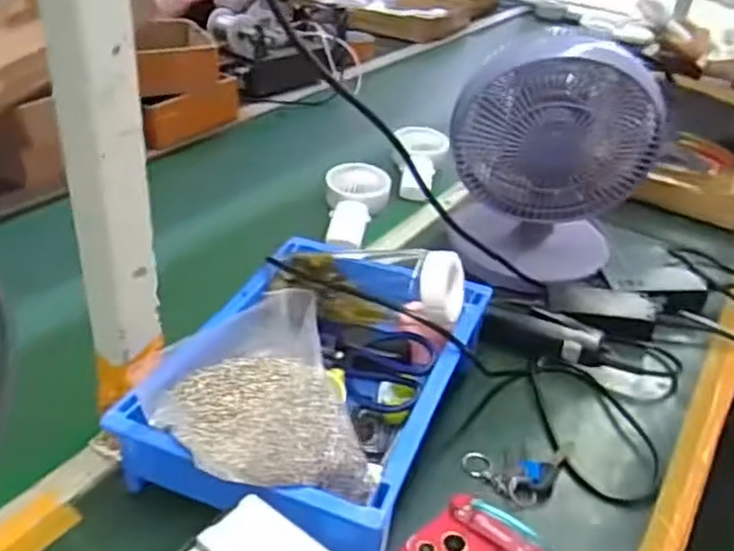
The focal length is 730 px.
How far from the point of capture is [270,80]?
131.2cm

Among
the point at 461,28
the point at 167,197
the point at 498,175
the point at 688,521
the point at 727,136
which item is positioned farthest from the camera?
the point at 461,28

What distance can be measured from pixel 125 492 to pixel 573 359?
0.427m

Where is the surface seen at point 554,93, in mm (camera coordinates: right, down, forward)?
(189, -184, 742)

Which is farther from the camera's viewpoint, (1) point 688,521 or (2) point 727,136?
(2) point 727,136

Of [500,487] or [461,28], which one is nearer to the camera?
[500,487]

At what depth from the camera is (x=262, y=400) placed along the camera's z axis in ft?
1.655

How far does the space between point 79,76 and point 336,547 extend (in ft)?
1.144

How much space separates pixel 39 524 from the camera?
1.738ft

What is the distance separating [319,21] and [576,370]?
967 mm

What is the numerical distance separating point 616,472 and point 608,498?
0.094 feet

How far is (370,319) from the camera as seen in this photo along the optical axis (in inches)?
26.65

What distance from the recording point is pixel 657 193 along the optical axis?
40.43 inches

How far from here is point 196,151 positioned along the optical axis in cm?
112.0

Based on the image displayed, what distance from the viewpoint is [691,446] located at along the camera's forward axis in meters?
0.656

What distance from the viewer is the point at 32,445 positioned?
730 mm

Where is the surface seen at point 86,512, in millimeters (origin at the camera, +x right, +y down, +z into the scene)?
(-211, 179, 544)

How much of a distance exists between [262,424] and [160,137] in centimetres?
71.0

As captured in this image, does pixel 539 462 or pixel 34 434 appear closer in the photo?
pixel 539 462

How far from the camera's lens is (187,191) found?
3.377 ft

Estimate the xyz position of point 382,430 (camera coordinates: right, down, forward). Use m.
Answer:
(0.012, 0.124, 0.580)

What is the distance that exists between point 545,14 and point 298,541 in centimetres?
186.2

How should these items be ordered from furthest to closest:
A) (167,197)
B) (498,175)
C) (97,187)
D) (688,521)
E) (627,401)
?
(167,197) → (498,175) → (627,401) → (688,521) → (97,187)
